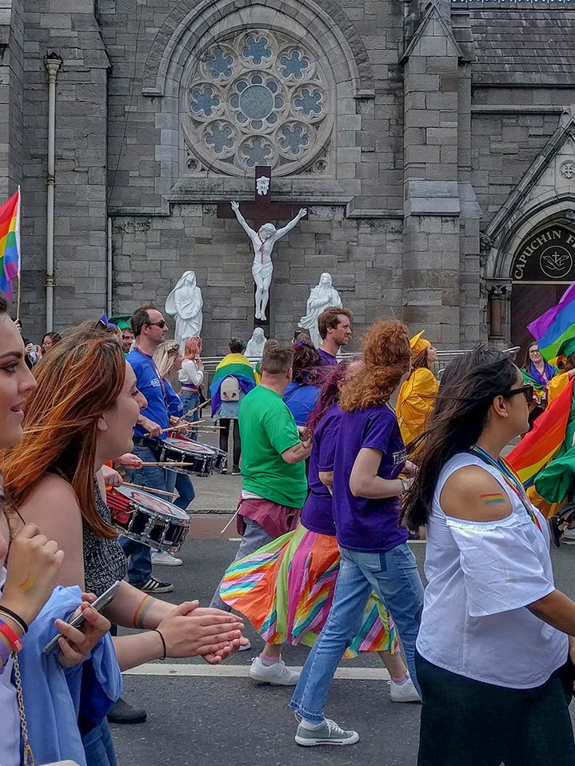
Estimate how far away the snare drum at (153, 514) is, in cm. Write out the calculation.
Edges: (105, 498), (188, 533)
Physical size ~ 27.4 cm
Size in pixels = sqrt((188 - 105)**2 + (533 - 498)**2) = 90 px
Focal length ~ 1000 px
Distance = focal length * physical size / size in pixels = 1000 * 27.4 / 90 = 304.4 cm
